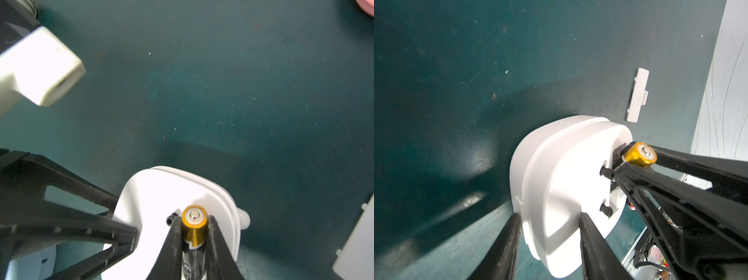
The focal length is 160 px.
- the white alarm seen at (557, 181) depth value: 3.1 in.
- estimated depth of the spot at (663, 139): 12.3 in.
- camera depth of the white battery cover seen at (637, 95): 7.5 in.
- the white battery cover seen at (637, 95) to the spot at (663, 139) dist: 6.6 in.
